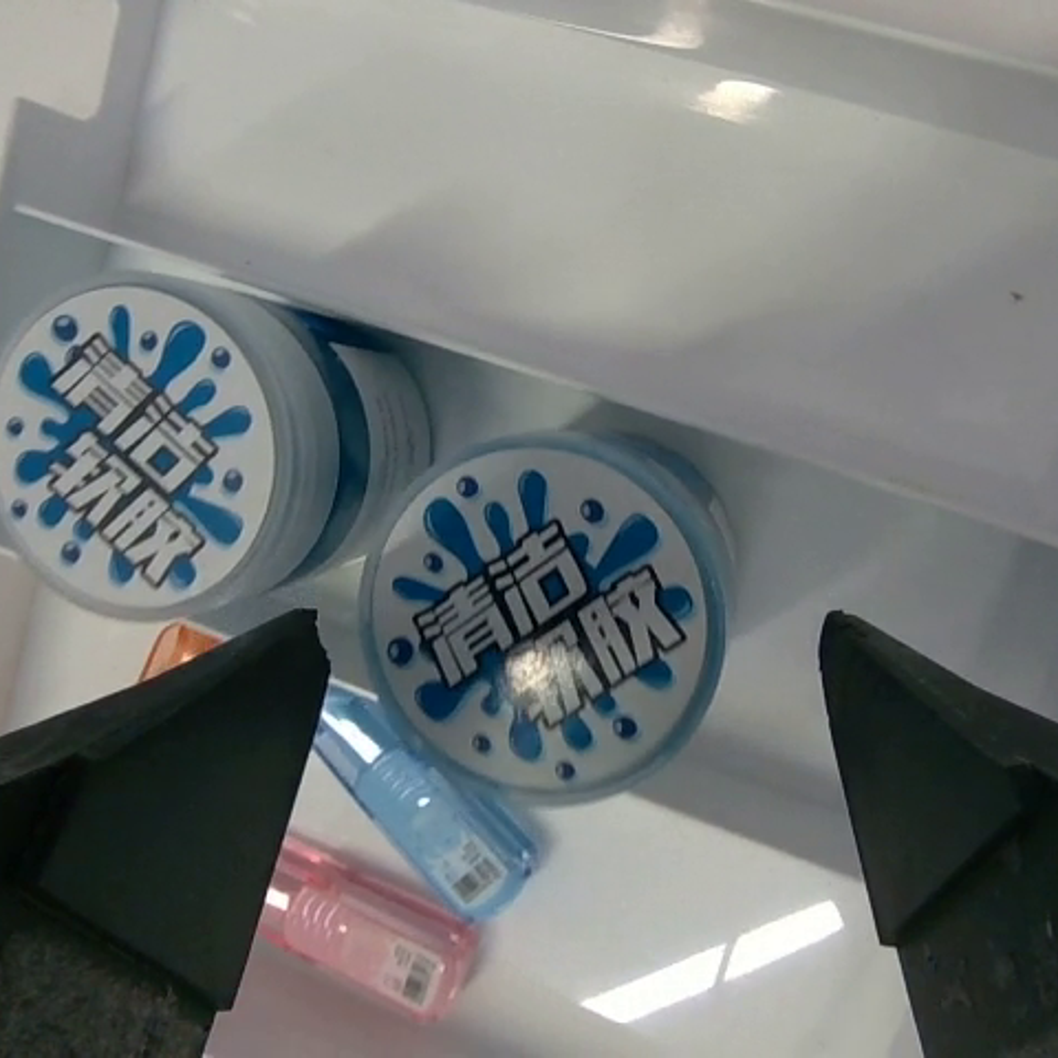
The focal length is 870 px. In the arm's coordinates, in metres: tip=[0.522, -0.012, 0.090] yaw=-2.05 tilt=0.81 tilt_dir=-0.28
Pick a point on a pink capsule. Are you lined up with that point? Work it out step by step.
Pink capsule: at (366, 929)
Where the gripper would land, going straight down: (569, 633)
Gap right in the image: about -0.071 m
Gap up in the image: about -0.094 m
Image right, in the arm's axes = (cos(yaw), sin(yaw)) = (cos(-2.05), sin(-2.05)) = (-0.461, -0.887)
Image up, in the arm's axes = (-sin(yaw), cos(yaw)) = (0.887, -0.461)
Move = gap right * image right + gap up * image up = -0.071 * (-0.461, -0.887) + (-0.094) * (0.887, -0.461) = (-0.051, 0.106) m
Goal = tip + move = (0.522, -0.012) + (-0.051, 0.106) = (0.471, 0.094) m
Distance to move = sqrt((-0.051)^2 + 0.106^2) = 0.118 m
Lined up (within 0.02 m)? 0.118 >= 0.02, so no
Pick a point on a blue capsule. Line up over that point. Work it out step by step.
Blue capsule: at (433, 805)
Where the gripper would land, going straight down: (569, 633)
Gap right in the image: about -0.049 m
Gap up in the image: about -0.056 m
Image right, in the arm's axes = (cos(yaw), sin(yaw)) = (cos(-2.05), sin(-2.05)) = (-0.461, -0.887)
Image up, in the arm's axes = (-sin(yaw), cos(yaw)) = (0.887, -0.461)
Move = gap right * image right + gap up * image up = -0.049 * (-0.461, -0.887) + (-0.056) * (0.887, -0.461) = (-0.027, 0.069) m
Goal = tip + move = (0.522, -0.012) + (-0.027, 0.069) = (0.495, 0.057) m
Distance to move = sqrt((-0.027)^2 + 0.069^2) = 0.074 m
Lined up already (within 0.02 m)? 0.074 >= 0.02, so no
